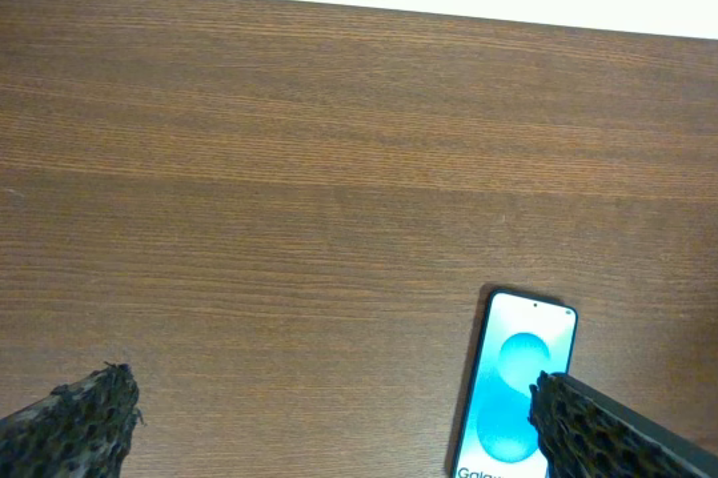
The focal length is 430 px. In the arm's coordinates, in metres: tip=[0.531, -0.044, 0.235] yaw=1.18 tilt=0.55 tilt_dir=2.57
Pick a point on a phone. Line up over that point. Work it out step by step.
Phone: pixel (529, 326)
Where the gripper would land: (304, 309)
Offset right in the picture ≈ 0.181 m
Offset up in the picture ≈ -0.013 m
Picture right, in the arm's axes = (cos(yaw), sin(yaw)) = (cos(1.18), sin(1.18)) = (0.381, 0.925)
Picture up, in the arm's axes = (-sin(yaw), cos(yaw)) = (-0.925, 0.381)
Move = offset right × picture right + offset up × picture up = 0.181 × (0.381, 0.925) + (-0.013) × (-0.925, 0.381) = (0.081, 0.162) m
Goal = tip + move = (0.531, -0.044) + (0.081, 0.162) = (0.612, 0.118) m
Distance to move = √(0.081² + 0.162²) = 0.181 m
Lined up before moving (within 0.02 m)? 0.181 ≥ 0.02, so no
